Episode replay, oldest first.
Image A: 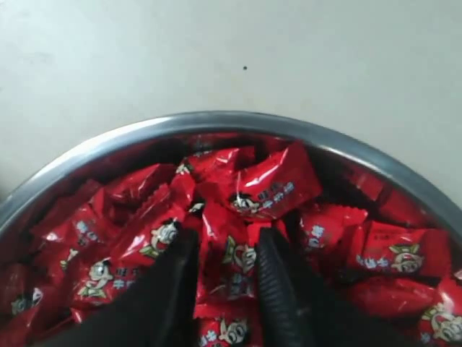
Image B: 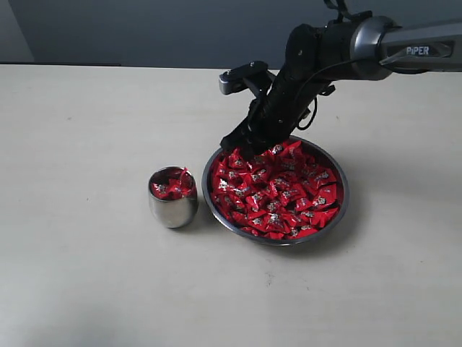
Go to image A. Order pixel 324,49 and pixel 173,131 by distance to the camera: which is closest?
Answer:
Pixel 173,131
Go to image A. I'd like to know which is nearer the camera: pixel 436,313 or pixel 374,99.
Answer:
Pixel 436,313
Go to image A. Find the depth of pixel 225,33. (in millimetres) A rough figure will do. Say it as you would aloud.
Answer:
One hundred seventy-two millimetres
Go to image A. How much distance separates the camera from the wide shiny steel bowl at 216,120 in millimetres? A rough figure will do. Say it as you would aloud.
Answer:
One hundred thirty-four millimetres
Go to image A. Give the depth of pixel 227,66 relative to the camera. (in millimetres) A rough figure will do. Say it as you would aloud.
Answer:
One hundred seventy-two millimetres
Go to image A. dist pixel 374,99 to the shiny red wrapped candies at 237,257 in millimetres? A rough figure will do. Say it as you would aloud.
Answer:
Ninety-six millimetres
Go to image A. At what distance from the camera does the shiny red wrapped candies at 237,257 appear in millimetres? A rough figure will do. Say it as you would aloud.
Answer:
One hundred thirty-two millimetres
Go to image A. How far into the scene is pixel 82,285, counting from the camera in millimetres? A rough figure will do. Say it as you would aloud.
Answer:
One hundred thirty-nine millimetres
